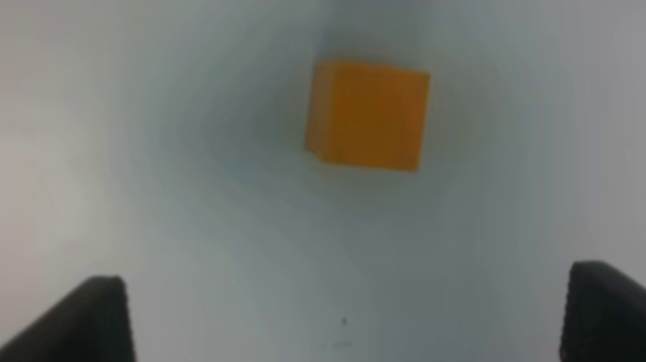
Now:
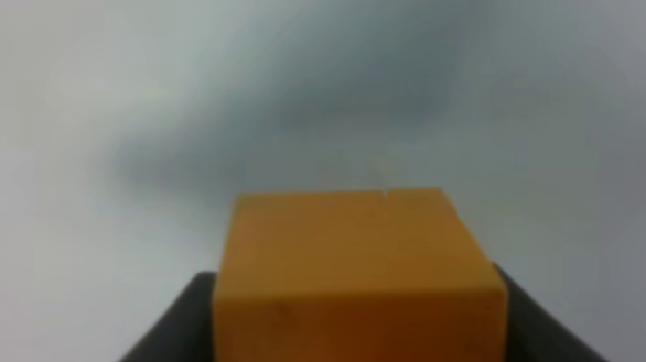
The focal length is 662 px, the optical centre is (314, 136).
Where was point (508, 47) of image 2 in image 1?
[445, 22]
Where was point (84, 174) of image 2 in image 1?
[216, 51]
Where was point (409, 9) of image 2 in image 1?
out of view
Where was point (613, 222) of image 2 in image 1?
[487, 125]
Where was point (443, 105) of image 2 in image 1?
[410, 47]
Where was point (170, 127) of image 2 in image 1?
[267, 33]
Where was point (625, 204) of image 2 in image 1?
[494, 115]
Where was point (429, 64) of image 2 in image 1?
[405, 24]
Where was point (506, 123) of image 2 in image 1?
[440, 62]
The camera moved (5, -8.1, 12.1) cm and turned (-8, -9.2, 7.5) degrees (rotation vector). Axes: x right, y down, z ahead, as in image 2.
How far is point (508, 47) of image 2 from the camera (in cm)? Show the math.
Same point in image 1: (445, 22)
Lens distortion: small
Without the rotation = (445, 22) rotated by (8, 9.2, -7.5) degrees = (543, -109)
Parallax in y = -109 - 47 = -156 px
Pixels from centre = -109 - 136 = -245 px
Depth = (focal length · move down - pixels from centre · move ahead) / parallax = (662 · (-8.1) - (-245) · 12.1) / (-156) = (-5362.2 - (-2964.5)) / (-156) = -2397.7 / (-156) = 15.4 cm
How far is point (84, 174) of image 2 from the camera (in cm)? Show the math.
Same point in image 1: (216, 51)
Lens distortion: small
Without the rotation = (216, 51) rotated by (8, 9.2, -7.5) degrees = (305, -37)
Parallax in x = 305 - 84 = 221 px
Pixels from centre = 305 - 314 = -9 px
Depth = (focal length · move right - pixels from centre · move ahead) / parallax = (662 · 5 - (-9) · 12.1) / 221 = (3310 - (-108.9)) / 221 = 3418.9 / 221 = 15.5 cm
